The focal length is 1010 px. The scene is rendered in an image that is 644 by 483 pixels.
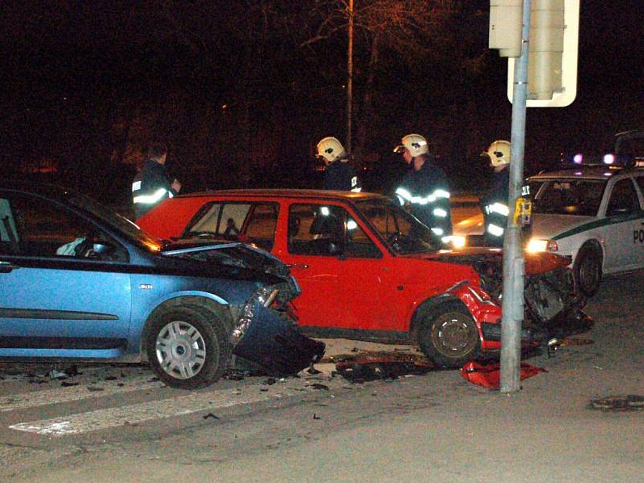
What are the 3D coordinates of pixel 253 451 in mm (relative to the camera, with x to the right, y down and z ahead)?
(-415, 1273, 6086)

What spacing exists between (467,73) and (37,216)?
1332 inches

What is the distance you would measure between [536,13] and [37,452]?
4.67 metres

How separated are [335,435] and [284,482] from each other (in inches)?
40.5

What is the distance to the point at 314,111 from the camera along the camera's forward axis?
4441 cm

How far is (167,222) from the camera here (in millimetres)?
9898

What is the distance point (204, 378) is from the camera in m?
7.75

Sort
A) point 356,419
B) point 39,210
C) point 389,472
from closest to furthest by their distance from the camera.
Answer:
point 389,472 → point 356,419 → point 39,210

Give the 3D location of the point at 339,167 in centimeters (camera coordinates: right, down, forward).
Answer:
(22, -91, 1233)

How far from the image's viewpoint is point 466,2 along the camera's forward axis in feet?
132

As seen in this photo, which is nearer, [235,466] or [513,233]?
[235,466]

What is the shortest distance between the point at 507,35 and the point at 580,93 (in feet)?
160

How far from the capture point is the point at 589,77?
5310 centimetres

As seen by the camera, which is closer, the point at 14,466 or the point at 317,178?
the point at 14,466

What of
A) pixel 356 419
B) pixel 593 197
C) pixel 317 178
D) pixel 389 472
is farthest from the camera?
pixel 317 178

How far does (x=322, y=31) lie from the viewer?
119 ft

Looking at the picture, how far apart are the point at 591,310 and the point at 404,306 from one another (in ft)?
13.5

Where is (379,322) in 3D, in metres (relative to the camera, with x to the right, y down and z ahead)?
(0.51, 0.72, 8.91)

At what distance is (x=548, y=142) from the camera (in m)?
50.3

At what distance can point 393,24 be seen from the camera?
32720 millimetres

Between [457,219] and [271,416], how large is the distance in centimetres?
2162

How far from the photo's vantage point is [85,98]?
3525 cm
